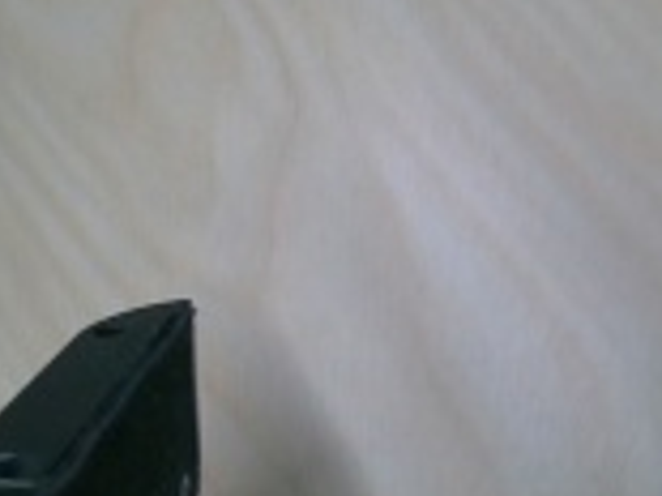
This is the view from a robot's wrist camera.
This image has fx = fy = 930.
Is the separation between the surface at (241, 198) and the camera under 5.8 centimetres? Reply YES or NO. NO
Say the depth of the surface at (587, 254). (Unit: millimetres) approx. 123 millimetres
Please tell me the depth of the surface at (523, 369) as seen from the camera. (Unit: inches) approx. 4.5 inches
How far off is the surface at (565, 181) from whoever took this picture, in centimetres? approx. 12.9 centimetres
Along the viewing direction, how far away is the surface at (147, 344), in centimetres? approx. 8.4 centimetres
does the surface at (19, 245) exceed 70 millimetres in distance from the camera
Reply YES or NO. YES
